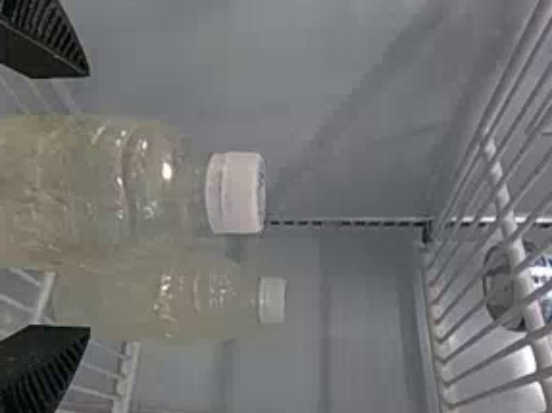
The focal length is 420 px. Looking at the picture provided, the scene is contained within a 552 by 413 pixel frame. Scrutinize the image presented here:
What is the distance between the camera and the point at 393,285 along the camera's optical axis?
43.2cm

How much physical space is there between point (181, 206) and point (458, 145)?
249 mm

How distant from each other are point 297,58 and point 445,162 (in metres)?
0.157

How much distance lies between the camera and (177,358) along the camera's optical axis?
41.1 cm

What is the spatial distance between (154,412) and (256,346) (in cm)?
11.3

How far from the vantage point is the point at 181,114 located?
305mm

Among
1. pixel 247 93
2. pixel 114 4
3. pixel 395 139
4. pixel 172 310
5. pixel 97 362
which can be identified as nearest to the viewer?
pixel 114 4

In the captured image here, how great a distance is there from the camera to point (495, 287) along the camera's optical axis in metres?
0.261

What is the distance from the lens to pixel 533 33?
8.69 inches

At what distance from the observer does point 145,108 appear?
301 millimetres

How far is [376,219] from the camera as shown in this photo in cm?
41.9

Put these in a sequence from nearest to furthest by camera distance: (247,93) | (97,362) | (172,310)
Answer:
1. (172,310)
2. (247,93)
3. (97,362)

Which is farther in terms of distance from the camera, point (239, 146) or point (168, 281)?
point (239, 146)

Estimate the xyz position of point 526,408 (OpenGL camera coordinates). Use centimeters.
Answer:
(21.2, -17.3, -37.4)

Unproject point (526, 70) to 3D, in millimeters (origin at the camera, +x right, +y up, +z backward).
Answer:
(129, 71, -225)

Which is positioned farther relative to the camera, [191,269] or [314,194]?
[314,194]

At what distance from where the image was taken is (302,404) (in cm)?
38.6

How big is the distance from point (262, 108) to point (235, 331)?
15.4 cm

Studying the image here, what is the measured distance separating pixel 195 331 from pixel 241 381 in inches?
6.18

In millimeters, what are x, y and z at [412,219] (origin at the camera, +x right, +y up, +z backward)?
(131, -13, -415)

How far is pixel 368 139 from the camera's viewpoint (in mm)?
321

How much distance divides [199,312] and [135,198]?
147mm

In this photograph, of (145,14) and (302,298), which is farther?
(302,298)
